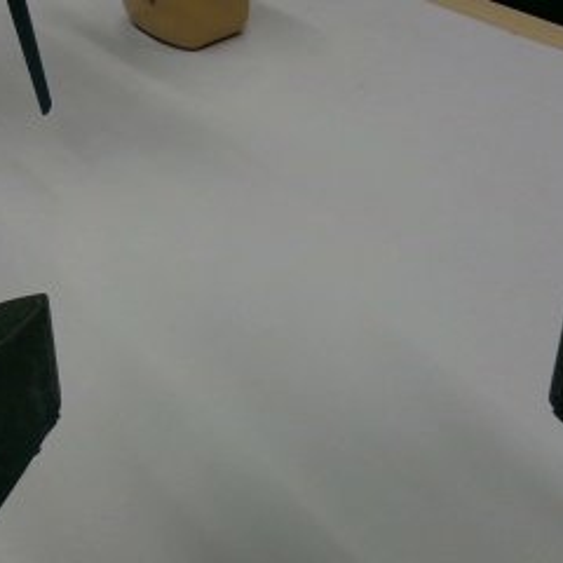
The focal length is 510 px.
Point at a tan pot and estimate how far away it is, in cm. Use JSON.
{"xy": [188, 24], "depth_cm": 29.9}
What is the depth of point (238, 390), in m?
0.160
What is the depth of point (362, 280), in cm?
19.3
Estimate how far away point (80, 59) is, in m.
0.303
